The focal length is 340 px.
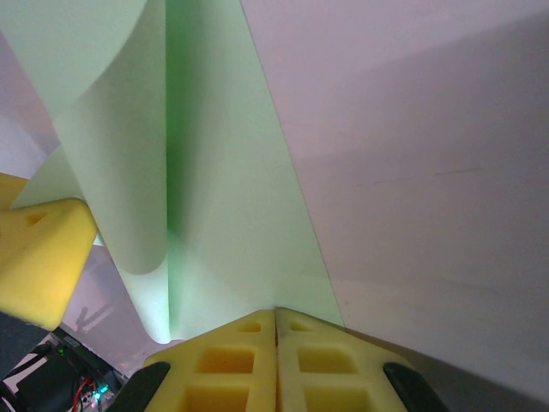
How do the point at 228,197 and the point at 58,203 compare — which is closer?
the point at 228,197

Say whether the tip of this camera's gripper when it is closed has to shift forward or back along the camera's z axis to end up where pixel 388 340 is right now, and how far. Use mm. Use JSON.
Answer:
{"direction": "back", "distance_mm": 24}

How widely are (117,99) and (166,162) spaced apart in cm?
2.6

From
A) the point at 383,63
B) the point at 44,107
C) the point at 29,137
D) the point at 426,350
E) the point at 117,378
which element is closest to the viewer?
the point at 383,63

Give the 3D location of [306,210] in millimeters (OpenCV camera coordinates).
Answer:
(7, 1, 67)

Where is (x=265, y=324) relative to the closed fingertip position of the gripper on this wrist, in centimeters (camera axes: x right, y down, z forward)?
(-0.3, -0.6, -1.4)

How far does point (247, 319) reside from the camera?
0.082 m

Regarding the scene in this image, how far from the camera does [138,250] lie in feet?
0.313

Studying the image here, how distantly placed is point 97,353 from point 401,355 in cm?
37.8

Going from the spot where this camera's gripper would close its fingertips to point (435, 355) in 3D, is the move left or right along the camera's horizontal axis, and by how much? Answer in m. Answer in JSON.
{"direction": "right", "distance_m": 0.030}

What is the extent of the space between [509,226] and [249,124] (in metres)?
0.045

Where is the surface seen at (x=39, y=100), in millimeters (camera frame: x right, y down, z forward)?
(-90, -41, 128)

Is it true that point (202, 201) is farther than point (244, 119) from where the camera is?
Yes

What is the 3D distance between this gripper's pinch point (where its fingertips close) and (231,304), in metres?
0.019

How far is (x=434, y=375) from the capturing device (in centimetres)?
6.7

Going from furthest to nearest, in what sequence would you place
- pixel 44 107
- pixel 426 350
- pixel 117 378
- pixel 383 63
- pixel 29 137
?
pixel 117 378, pixel 29 137, pixel 44 107, pixel 426 350, pixel 383 63

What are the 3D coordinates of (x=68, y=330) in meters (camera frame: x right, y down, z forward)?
(-0.247, 0.150, 0.403)

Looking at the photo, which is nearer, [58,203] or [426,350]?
[426,350]

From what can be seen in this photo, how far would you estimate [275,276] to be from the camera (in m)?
0.084

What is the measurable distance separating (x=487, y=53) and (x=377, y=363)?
0.177 ft

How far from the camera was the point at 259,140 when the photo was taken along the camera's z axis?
64 millimetres

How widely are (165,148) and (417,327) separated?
0.067 meters

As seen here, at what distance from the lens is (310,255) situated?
0.237 ft

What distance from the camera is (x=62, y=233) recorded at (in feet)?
0.336

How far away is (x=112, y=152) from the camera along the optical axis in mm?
71

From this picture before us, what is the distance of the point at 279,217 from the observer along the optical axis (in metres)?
0.072
